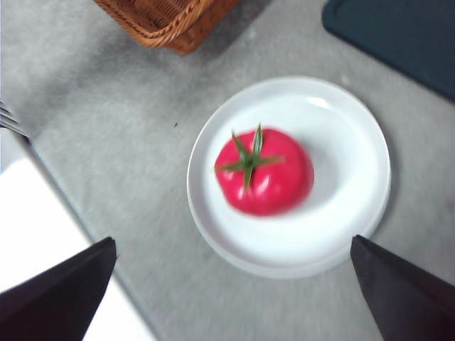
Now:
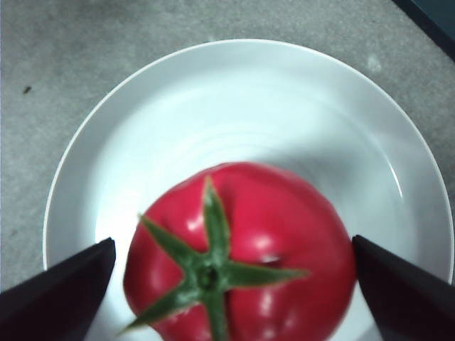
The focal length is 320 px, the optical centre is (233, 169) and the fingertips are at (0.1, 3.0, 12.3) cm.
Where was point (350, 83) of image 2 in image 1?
[329, 92]
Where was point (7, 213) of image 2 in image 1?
[168, 180]
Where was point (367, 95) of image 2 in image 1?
[338, 97]
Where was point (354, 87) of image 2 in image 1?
[331, 94]
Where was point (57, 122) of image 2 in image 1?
[190, 136]
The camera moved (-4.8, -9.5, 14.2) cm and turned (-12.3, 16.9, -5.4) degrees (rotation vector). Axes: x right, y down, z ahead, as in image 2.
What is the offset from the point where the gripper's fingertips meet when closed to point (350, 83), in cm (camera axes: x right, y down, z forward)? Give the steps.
Match in image 1: (329, 92)
Lens distortion: small
Corrected for the turn = (329, 92) rotated by (12.3, -16.9, 5.4) degrees = (245, 25)
Shift in x = 245 − 350 = -105 px
Pixels from centre = 245 − 233 = 12 px
Depth = (focal length × move right − pixels from centre × move ahead) / shift = (320 × (-4.8) − 12 × 14.2) / (-105) = (-1536 − 170.4) / (-105) = -1706.4 / (-105) = 16.3 cm
Right of the camera = (x − centre x) × depth / focal length = (350 − 233) × 16.3 / 320 = 6.0 cm
Down from the camera = (y − centre y) × depth / focal length = (83 − 169) × 16.3 / 320 = -4.4 cm
From the fingertips = (right, down, depth) − fingertips = (6.0, -4.4, 16.3) − (0.1, 3.0, 12.3) = (5.9, -7.4, 4.0) cm
Between the fingers? no
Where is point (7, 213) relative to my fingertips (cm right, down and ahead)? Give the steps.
Match in image 1: (168, 180)
Lens distortion: small
Corrected for the turn = (168, 180) rotated by (12.3, -16.9, 5.4) degrees = (60, 95)
Shift in y = 95 − 213 = -118 px
Pixels from centre = 95 − 169 = -74 px
Depth = (focal length × move down − pixels from centre × move ahead) / shift = (320 × (-9.5) − (-74) × 14.2) / (-118) = (-3040 − (-1050.8)) / (-118) = -1989.2 / (-118) = 16.9 cm
Right of the camera = (x − centre x) × depth / focal length = (7 − 233) × 16.9 / 320 = -11.9 cm
Down from the camera = (y − centre y) × depth / focal length = (213 − 169) × 16.9 / 320 = 2.3 cm
From the fingertips = (right, down, depth) − fingertips = (-11.9, 2.3, 16.9) − (0.1, 3.0, 12.3) = (-12.0, -0.7, 4.6) cm
Between the fingers? no
